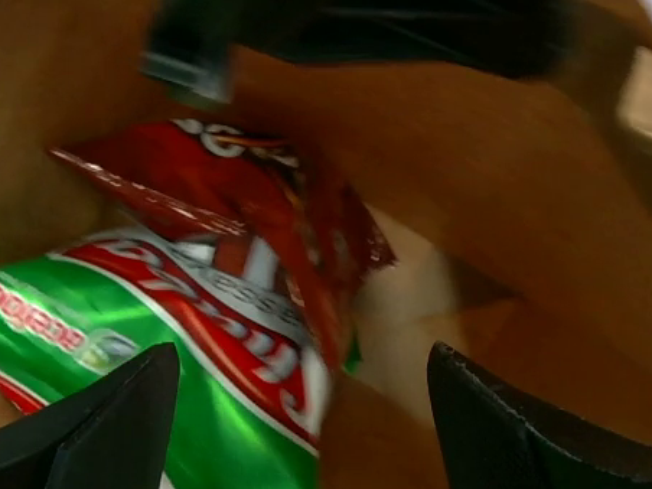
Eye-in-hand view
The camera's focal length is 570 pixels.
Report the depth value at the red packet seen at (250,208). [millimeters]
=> 249 millimeters
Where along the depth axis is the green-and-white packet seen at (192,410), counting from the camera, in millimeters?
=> 189 millimeters
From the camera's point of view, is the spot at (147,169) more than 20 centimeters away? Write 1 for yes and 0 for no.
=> 1
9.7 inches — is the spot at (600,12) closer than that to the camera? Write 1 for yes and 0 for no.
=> 1
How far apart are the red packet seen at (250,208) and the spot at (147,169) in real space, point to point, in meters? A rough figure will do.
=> 0.05 meters
